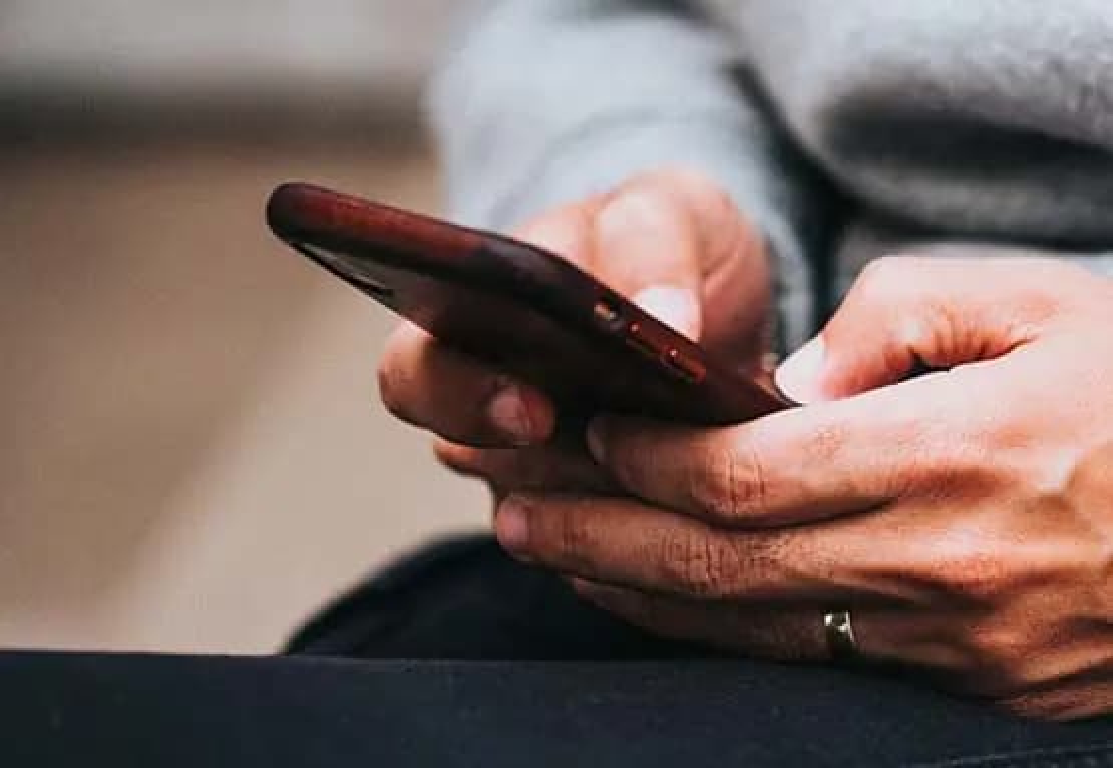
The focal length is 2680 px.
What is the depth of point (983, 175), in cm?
76.0
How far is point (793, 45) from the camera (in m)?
0.79
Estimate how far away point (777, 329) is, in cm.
83.4
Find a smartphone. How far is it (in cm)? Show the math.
Position in the image: (516, 309)
Edges: (271, 201), (777, 410)
Apparent size = √((777 - 271)² + (410 - 201)²) = 547 px
Actual size ≈ 11.5 cm
Distance from the camera = focal length × actual size / apparent size = 2680 × 11.5 / 547 = 56.3 cm
